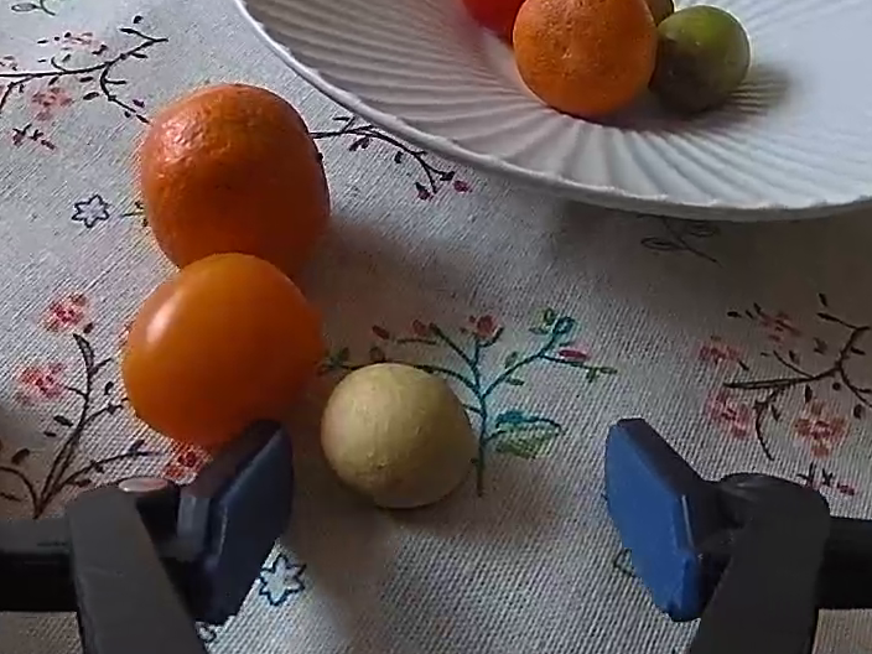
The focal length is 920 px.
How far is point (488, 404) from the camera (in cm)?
17.4
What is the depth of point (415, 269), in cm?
19.8
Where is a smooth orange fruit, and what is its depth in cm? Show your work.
Position in the image: (587, 39)
Edges: (513, 43), (655, 43)
Size in the image = 655 - 513 = 142 px
Real size ≈ 3.5 cm
Distance from the camera = focal length * real size / size in the image = 920 * 3.5 / 142 = 22.7 cm
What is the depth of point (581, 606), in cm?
14.3
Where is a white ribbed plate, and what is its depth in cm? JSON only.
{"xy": [862, 95], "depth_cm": 22.3}
